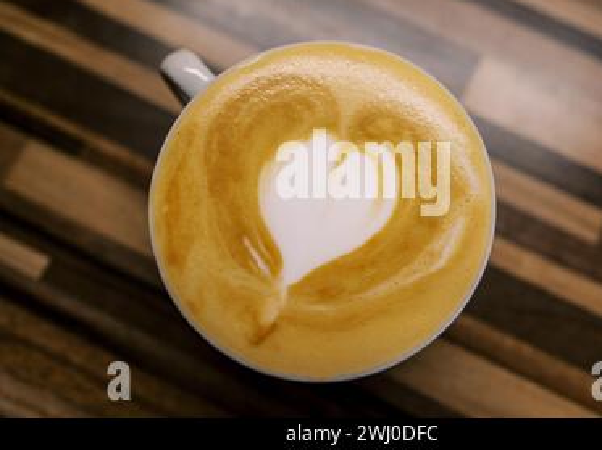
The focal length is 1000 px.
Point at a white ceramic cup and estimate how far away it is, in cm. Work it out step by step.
Position in the image: (191, 87)
Edge pixels: (162, 75), (426, 345)
Span in pixels = sqrt((426 - 162)**2 + (345 - 75)**2) = 378 px
True span ~ 11.2 cm
Depth = focal length * true span / span in pixels = 1000 * 11.2 / 378 = 29.6 cm
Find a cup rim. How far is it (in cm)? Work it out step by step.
Position in the image: (380, 366)
Edge pixels: (147, 215), (493, 244)
Span in pixels = sqrt((493 - 147)**2 + (244 - 215)**2) = 347 px
True span ~ 9.5 cm
Depth = focal length * true span / span in pixels = 1000 * 9.5 / 347 = 27.4 cm
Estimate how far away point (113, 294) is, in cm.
34.9
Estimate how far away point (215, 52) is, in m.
0.360
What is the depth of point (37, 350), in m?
0.347
